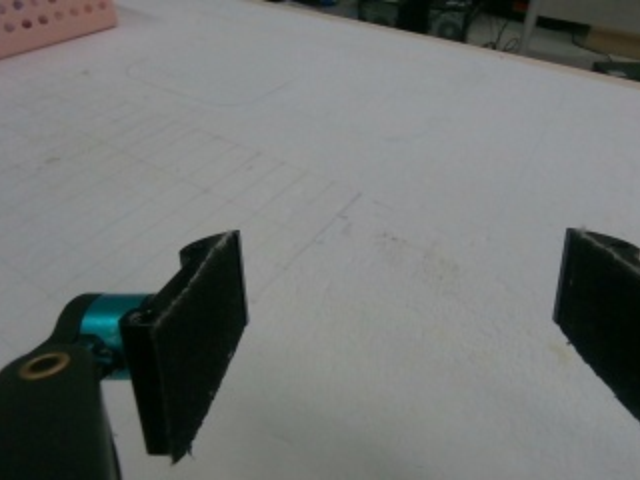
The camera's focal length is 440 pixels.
point (197, 339) depth value: 7.7 centimeters
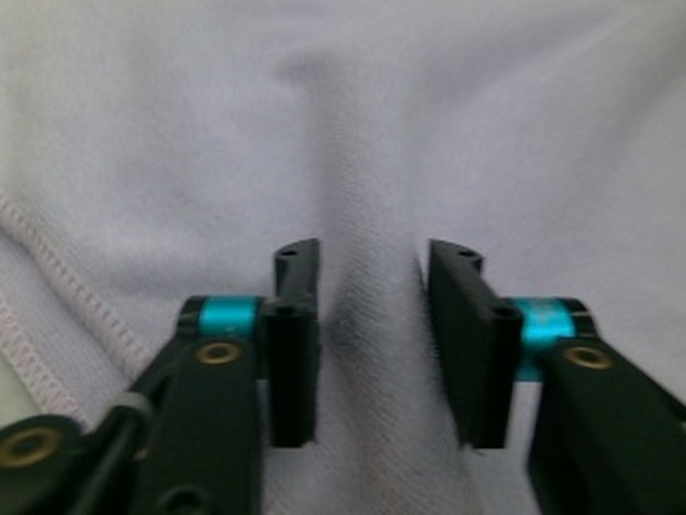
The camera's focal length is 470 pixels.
point (479, 166) depth value: 15.3 centimeters
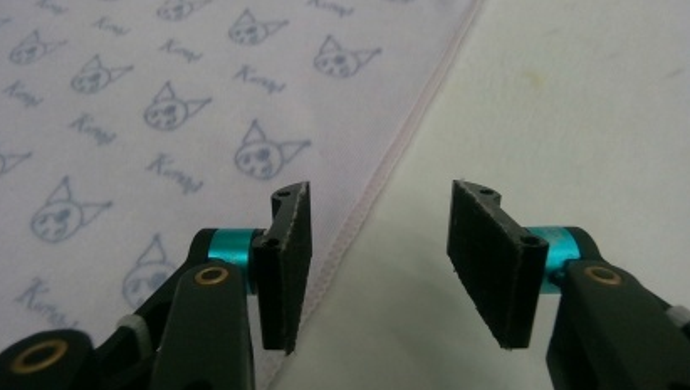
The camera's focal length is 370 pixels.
point (601, 123) depth value: 13.9 centimeters
